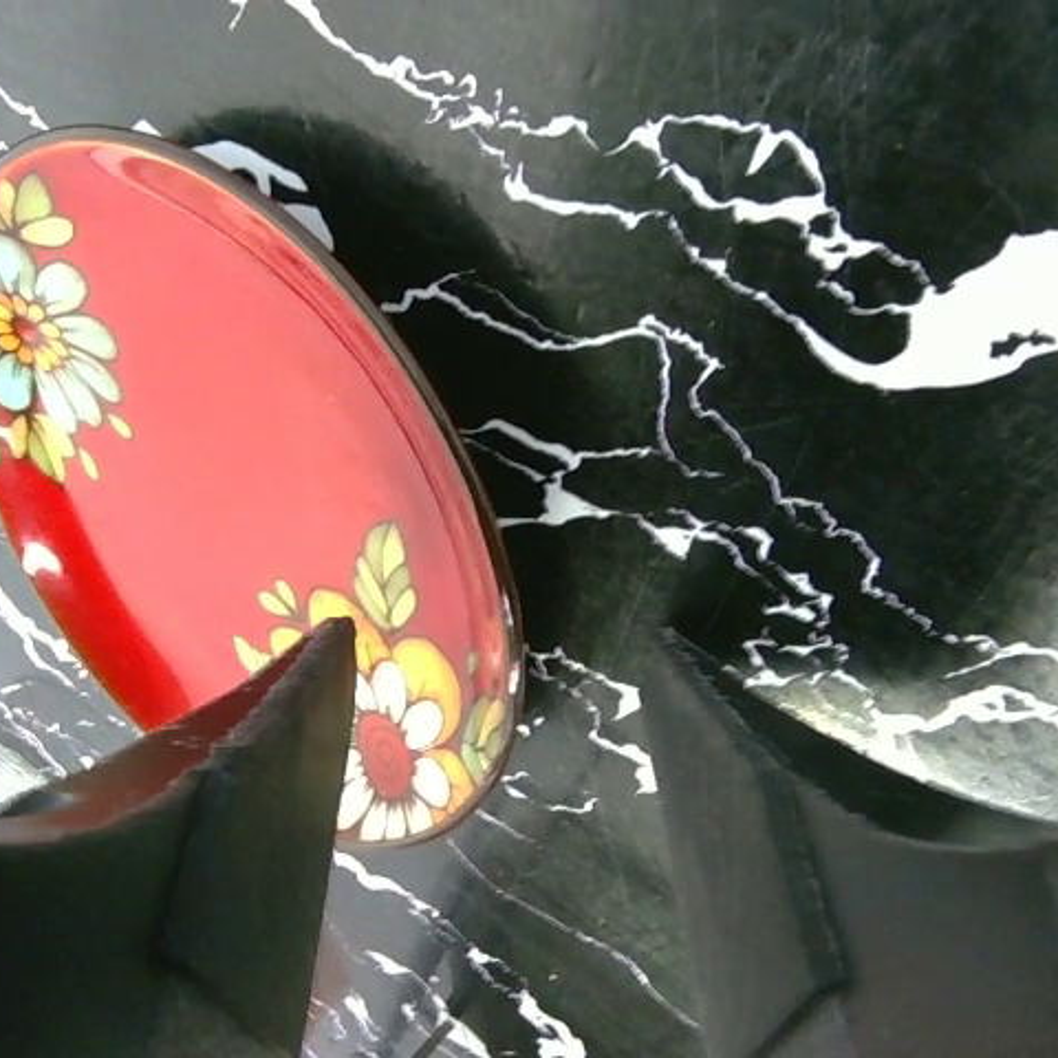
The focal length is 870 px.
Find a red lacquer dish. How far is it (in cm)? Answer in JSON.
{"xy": [219, 457], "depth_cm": 18.2}
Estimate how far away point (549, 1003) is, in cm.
22.2
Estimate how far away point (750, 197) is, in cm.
11.1
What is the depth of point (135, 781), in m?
0.085
